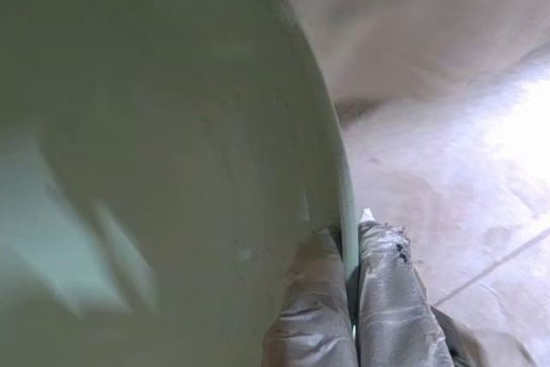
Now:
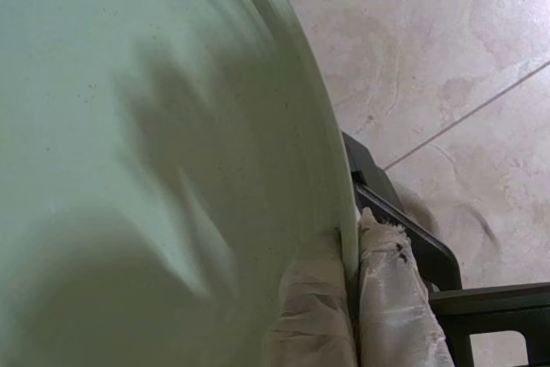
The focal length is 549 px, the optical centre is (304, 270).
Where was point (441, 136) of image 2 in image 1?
[485, 275]
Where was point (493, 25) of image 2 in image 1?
[527, 182]
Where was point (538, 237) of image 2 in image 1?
out of view
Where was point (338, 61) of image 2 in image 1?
[388, 214]
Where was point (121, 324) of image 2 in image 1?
out of view
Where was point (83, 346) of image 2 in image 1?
out of view
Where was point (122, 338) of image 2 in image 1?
out of view
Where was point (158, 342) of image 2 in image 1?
out of view
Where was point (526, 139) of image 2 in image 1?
out of view
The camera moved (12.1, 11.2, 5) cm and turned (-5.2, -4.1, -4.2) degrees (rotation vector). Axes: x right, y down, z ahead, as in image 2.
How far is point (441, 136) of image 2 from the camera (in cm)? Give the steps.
Match in image 1: (485, 275)
Lens distortion: small
Without the rotation = (485, 275) rotated by (5.2, 4.1, 4.2) degrees = (531, 240)
Disparity in y = 240 - 136 = 104 px
Pixels from centre = 240 - 270 = -30 px
Depth = (focal length · move down - pixels from centre · move ahead) / disparity = (549 · 11.2 - (-30) · 5) / 104 = (6148.8 - (-150)) / 104 = 6298.8 / 104 = 60.6 cm
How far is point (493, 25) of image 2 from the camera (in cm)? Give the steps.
Match in image 1: (527, 182)
Lens distortion: small
Without the rotation = (527, 182) rotated by (5.2, 4.1, 4.2) degrees = (587, 145)
Disparity in y = 145 - 25 = 120 px
Pixels from centre = 145 - 270 = -125 px
Depth = (focal length · move down - pixels from centre · move ahead) / disparity = (549 · 11.2 - (-125) · 5) / 120 = (6148.8 - (-625)) / 120 = 6773.8 / 120 = 56.4 cm
